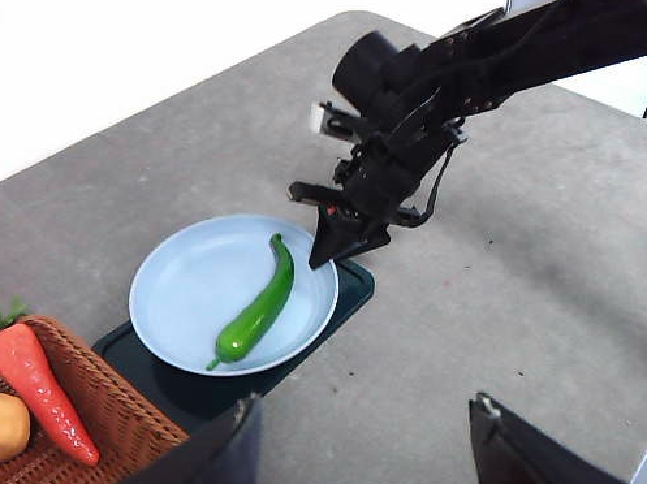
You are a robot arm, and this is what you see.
Toward the plate at [203, 275], the dark tray at [192, 398] must move in the image in this vertical direction: up.
to get centred horizontally in the frame, the plate at [203, 275] needs to go right.
Given the location of the pepper at [246, 329], the move that brings the dark tray at [192, 398] there in camera terms is 4.5 centimeters to the right, 6.2 centimeters up and 2.2 centimeters forward.
